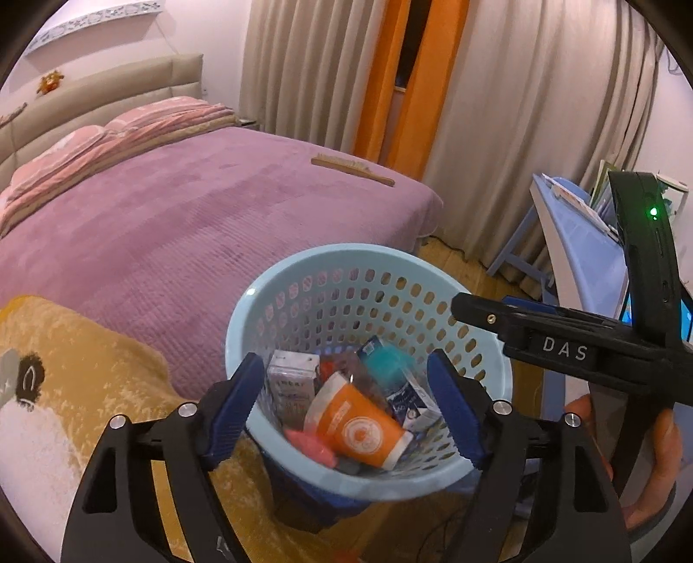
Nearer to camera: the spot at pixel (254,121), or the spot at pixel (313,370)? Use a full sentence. Of the spot at pixel (254,121) and the spot at pixel (313,370), the camera is closer to the spot at pixel (313,370).
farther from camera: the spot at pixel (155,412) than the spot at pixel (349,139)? no
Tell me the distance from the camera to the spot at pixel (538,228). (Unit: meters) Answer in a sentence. The camera's distance to the spot at pixel (538,228) comes out to 1.24 metres.
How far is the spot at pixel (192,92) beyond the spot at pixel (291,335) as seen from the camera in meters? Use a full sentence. The spot at pixel (192,92) is more remote from the camera than the spot at pixel (291,335) by 1.09 metres.
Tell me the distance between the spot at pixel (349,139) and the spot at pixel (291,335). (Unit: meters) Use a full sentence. Measured in 3D, the distance from the spot at pixel (349,139) to the spot at pixel (291,335) is 1.64 metres.
